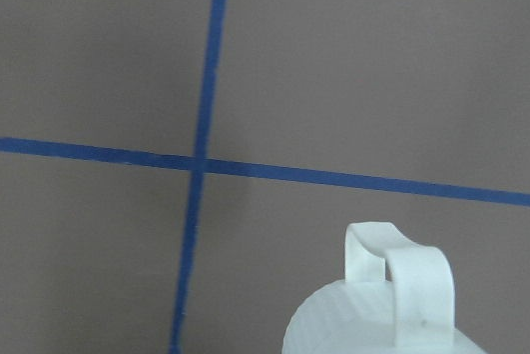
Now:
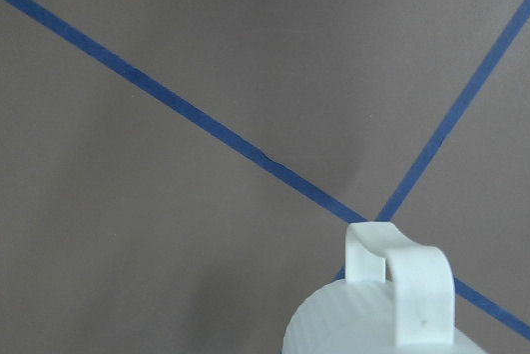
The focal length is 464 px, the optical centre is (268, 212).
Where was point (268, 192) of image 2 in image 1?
[501, 222]
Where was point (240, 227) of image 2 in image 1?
[489, 259]
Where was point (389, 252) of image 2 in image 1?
moved
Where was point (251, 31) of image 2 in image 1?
[447, 105]
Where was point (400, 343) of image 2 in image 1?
moved
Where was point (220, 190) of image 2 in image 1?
[465, 238]
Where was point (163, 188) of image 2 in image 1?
hidden
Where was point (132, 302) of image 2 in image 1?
out of view
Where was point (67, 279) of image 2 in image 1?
out of view
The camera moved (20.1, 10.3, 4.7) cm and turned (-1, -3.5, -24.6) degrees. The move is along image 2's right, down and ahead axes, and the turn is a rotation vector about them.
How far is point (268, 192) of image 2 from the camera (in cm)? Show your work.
Same point in image 1: (501, 222)
Lens distortion: small
Corrected for the turn = (501, 222) rotated by (1, 3.5, 24.6) degrees = (512, 319)
Disparity in x = 512 - 268 = 244 px
Pixels from centre = 512 - 268 = 244 px
Depth = (focal length × move right - pixels from centre × move ahead) / disparity = (464 × 20.1 - 244 × 4.7) / 244 = (9326.4 - 1146.8) / 244 = 8179.6 / 244 = 33.5 cm
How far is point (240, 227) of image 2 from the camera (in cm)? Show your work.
Same point in image 1: (489, 259)
Lens distortion: small
Corrected for the turn = (489, 259) rotated by (1, 3.5, 24.6) degrees = (484, 348)
Disparity in x = 484 - 240 = 244 px
Pixels from centre = 484 - 268 = 216 px
Depth = (focal length × move right - pixels from centre × move ahead) / disparity = (464 × 20.1 - 216 × 4.7) / 244 = (9326.4 - 1015.2) / 244 = 8311.2 / 244 = 34.1 cm
